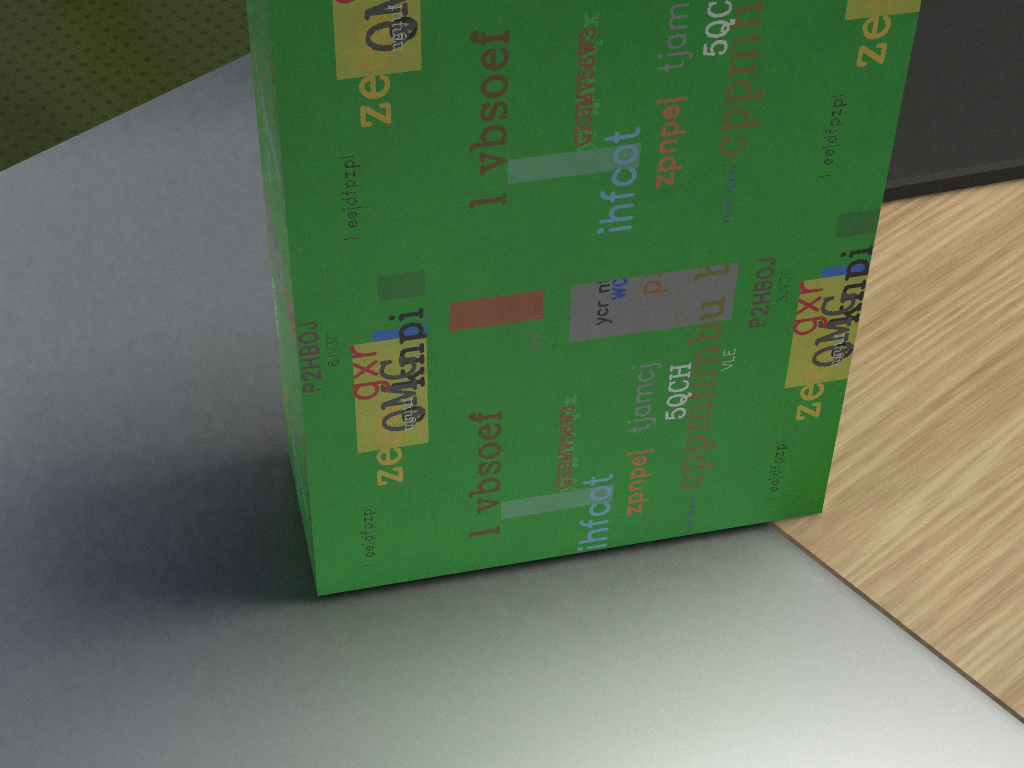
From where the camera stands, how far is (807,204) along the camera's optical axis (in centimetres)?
48.9

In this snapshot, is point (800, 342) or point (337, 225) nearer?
point (337, 225)

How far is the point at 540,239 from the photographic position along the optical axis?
0.48 metres

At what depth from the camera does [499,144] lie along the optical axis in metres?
0.45

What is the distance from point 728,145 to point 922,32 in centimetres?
31.3

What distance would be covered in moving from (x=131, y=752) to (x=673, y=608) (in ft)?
0.52

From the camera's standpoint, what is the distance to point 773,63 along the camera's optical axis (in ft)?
1.49

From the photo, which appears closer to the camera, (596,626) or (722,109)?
(722,109)

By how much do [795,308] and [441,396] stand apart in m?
0.10

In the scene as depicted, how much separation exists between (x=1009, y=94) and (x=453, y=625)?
1.064ft

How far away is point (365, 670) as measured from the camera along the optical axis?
1.760ft

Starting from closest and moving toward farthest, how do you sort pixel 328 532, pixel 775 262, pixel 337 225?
pixel 337 225, pixel 775 262, pixel 328 532

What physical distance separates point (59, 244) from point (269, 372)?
0.335 ft

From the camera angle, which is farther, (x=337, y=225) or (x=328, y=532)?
(x=328, y=532)

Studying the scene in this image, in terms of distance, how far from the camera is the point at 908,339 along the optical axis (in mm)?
637

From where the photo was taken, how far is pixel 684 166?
0.47 m

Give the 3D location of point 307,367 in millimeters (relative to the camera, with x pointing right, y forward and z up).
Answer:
(-53, 489, 4)

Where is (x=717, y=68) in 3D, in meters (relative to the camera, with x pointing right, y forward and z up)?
(0.049, 0.452, 0.075)

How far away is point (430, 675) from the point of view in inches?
21.08

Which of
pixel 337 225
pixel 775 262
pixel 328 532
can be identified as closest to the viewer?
pixel 337 225

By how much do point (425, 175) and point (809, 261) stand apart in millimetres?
112

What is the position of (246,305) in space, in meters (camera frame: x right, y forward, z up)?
(-0.090, 0.647, 0.027)

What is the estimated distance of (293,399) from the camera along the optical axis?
0.53m
